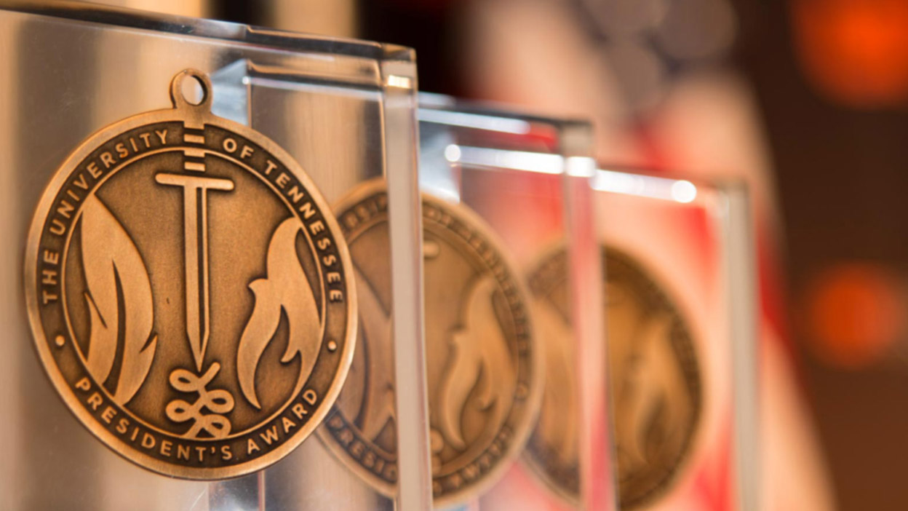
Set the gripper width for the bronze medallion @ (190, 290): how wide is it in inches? Probably around 3.0 inches.
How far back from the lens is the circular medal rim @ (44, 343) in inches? The depth is 15.3 inches.
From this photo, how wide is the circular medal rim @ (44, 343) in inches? Best guess: 2.9 inches.
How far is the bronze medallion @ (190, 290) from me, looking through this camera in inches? About 16.1 inches.
